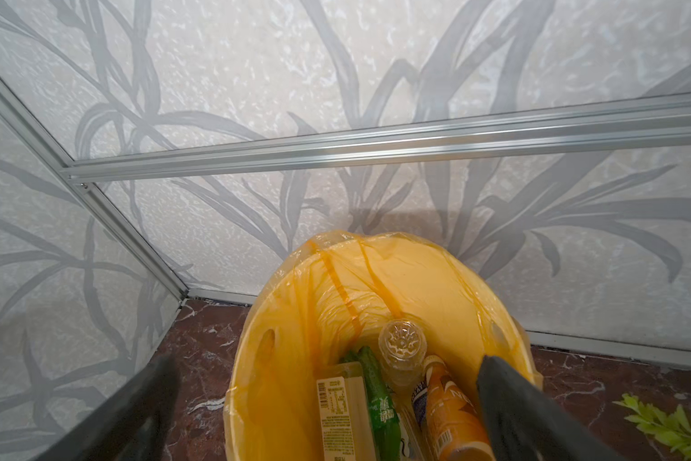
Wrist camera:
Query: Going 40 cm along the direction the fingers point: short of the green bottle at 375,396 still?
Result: no
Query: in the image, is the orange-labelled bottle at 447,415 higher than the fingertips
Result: no
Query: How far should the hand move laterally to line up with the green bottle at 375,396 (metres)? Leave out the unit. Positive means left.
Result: -0.074
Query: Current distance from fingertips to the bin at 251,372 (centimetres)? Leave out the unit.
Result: 25.5
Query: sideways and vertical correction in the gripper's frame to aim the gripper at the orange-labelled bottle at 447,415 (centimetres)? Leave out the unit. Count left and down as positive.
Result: (-14.1, 27.0)
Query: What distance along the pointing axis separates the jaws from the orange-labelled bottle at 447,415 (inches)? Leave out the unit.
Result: 5.4
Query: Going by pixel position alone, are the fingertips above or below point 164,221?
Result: below
